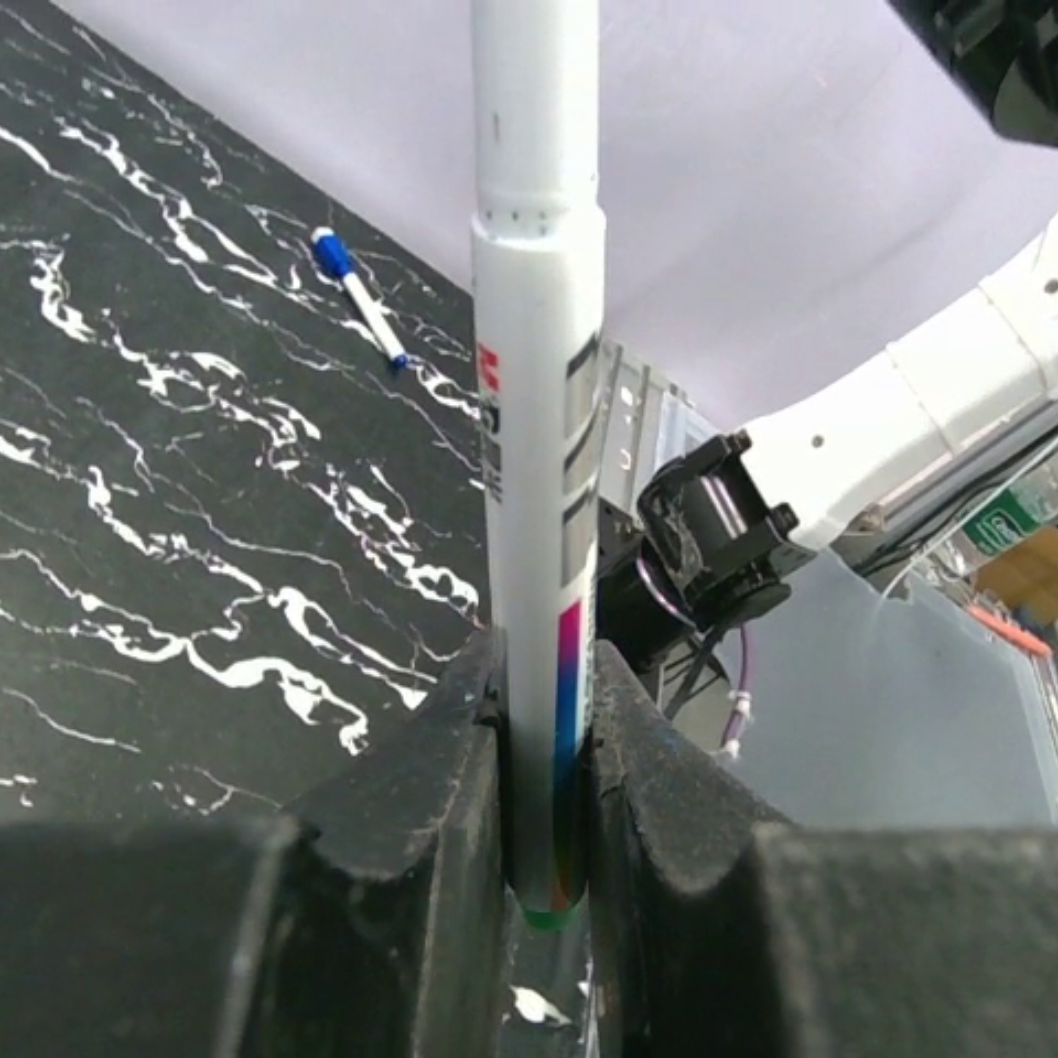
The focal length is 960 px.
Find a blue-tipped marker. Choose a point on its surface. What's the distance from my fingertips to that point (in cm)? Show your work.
Where the fingertips would meet: pixel (544, 652), depth ≈ 14.9 cm
Blue-tipped marker: pixel (327, 247), depth ≈ 61.3 cm
Forward = object depth − fingertip depth = 61.3 − 14.9 = 46.4 cm
Right of the fingertips ≈ -14.8 cm
Down from the fingertips ≈ -20.5 cm
Total distance = √(forward² + right² + down²) = √(46.4² + (-14.8)² + (-20.5)²) = 52.8 cm
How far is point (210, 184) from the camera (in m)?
0.595
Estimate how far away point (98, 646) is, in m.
0.385
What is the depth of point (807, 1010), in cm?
3.1
